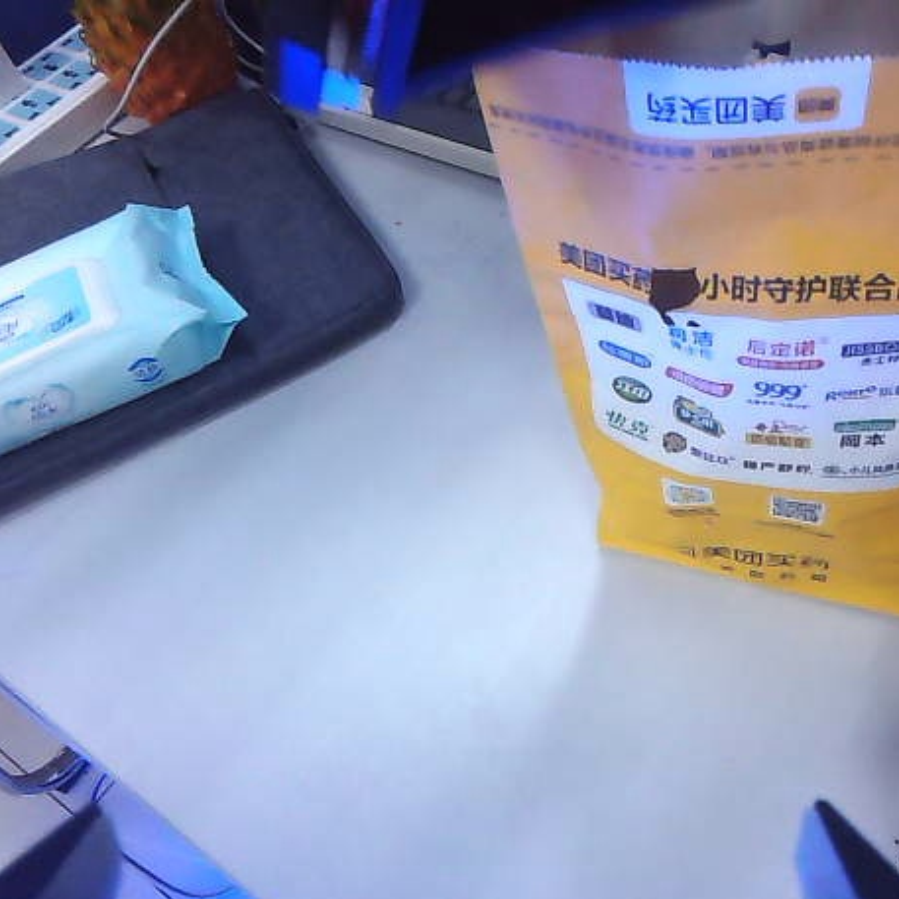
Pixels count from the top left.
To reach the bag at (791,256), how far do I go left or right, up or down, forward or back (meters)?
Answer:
Roughly 0.071 m to the right, 0.007 m up and 0.168 m forward.
